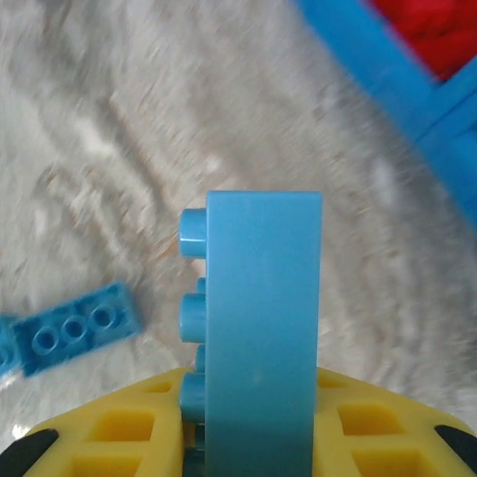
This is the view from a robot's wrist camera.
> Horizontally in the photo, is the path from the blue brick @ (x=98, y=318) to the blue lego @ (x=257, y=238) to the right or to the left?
right
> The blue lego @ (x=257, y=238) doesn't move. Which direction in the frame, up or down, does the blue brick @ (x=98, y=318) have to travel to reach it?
up
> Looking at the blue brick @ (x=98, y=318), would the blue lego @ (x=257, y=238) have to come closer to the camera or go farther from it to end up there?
farther
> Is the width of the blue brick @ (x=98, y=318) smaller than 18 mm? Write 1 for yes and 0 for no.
0
